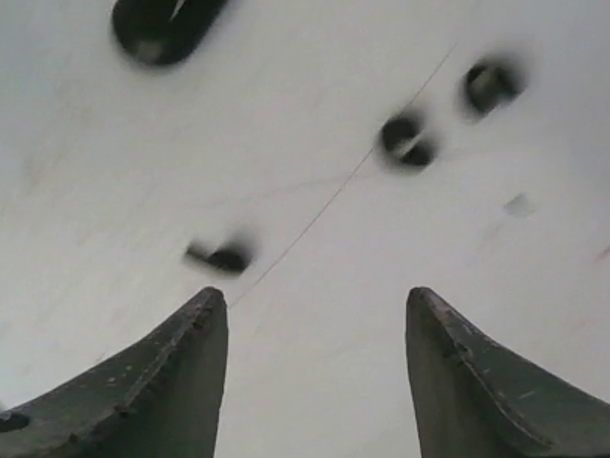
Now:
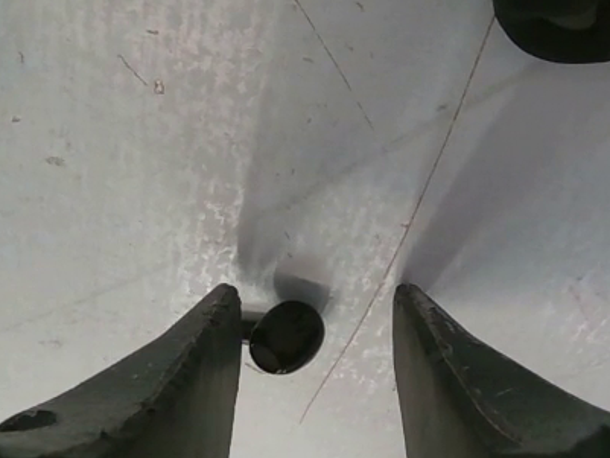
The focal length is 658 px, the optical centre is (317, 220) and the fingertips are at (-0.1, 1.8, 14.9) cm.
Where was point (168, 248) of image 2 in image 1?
[192, 197]
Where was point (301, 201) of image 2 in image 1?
[267, 196]
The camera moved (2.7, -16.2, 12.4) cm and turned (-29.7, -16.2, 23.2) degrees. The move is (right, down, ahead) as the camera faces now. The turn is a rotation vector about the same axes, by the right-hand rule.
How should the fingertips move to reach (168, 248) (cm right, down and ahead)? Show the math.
Same point in image 1: (192, 197)
Lens distortion: small
Corrected for the turn = (192, 197) rotated by (29.7, 16.2, -23.2) degrees = (299, -151)
Parallax in y = -151 - 248 = -399 px
Pixels from centre = -151 - 220 = -371 px
Depth = (focal length · move down - pixels from centre · move ahead) / parallax = (658 · (-16.2) - (-371) · 12.4) / (-399) = (-10659.6 - (-4600.4)) / (-399) = -6059.2 / (-399) = 15.2 cm
Right of the camera = (x - centre x) · depth / focal length = (168 - 317) · 15.2 / 658 = -3.4 cm
Down from the camera = (y - centre y) · depth / focal length = (248 - 220) · 15.2 / 658 = 0.6 cm
From the fingertips = (right, down, depth) - fingertips = (-3.4, 0.6, 15.2) - (-0.1, 1.8, 14.9) = (-3.3, -1.2, 0.3) cm
If I closed now, would that point be between the fingertips? maybe
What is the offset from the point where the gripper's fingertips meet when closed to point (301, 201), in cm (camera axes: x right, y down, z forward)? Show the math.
Same point in image 1: (267, 196)
Lens distortion: small
Corrected for the turn = (267, 196) rotated by (29.7, 16.2, -23.2) degrees = (376, -197)
Parallax in y = -197 - 201 = -398 px
Pixels from centre = -197 - 220 = -417 px
Depth = (focal length · move down - pixels from centre · move ahead) / parallax = (658 · (-16.2) - (-417) · 12.4) / (-398) = (-10659.6 - (-5170.8)) / (-398) = -5488.8 / (-398) = 13.8 cm
Right of the camera = (x - centre x) · depth / focal length = (301 - 317) · 13.8 / 658 = -0.3 cm
Down from the camera = (y - centre y) · depth / focal length = (201 - 220) · 13.8 / 658 = -0.4 cm
From the fingertips = (right, down, depth) - fingertips = (-0.3, -0.4, 13.8) - (-0.1, 1.8, 14.9) = (-0.2, -2.2, -1.1) cm
If I closed now, would that point be between the fingertips? no
